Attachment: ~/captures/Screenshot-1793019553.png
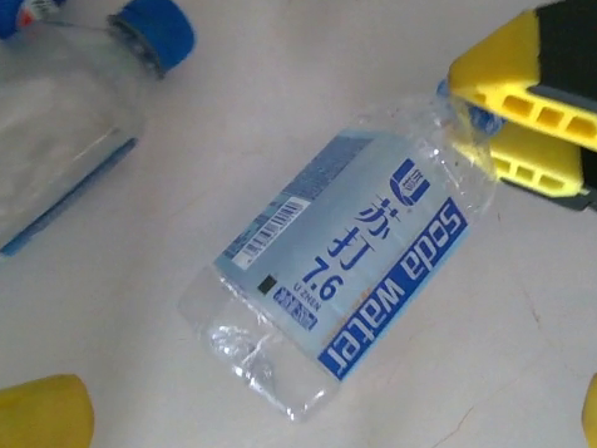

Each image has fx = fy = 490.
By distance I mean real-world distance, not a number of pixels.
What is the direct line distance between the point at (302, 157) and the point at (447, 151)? Roughly 104mm.
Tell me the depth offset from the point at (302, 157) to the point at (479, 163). Looks like -82mm.
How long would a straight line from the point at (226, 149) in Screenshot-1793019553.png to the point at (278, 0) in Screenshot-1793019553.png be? Estimated: 89mm.
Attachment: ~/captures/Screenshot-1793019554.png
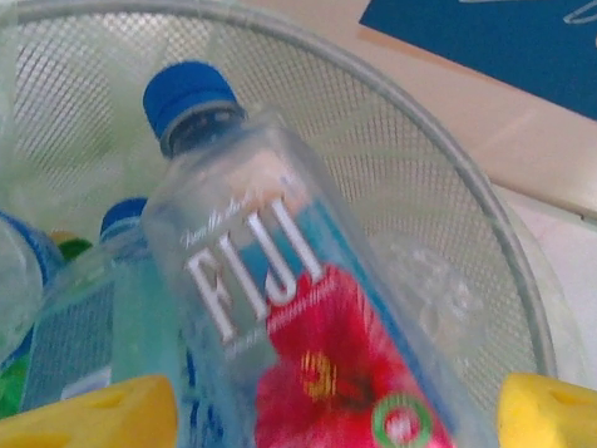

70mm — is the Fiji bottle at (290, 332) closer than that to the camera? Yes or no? no
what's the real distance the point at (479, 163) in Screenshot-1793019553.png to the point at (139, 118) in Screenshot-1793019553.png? approx 134mm
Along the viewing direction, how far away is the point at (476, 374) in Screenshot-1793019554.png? Somewhere near 190mm.
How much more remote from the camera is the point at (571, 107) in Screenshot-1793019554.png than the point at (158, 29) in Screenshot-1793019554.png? Roughly 256mm.
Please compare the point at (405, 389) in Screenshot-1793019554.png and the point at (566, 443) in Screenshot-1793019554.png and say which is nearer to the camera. That would be the point at (566, 443) in Screenshot-1793019554.png.
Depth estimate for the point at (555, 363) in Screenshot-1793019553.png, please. 334mm or so.
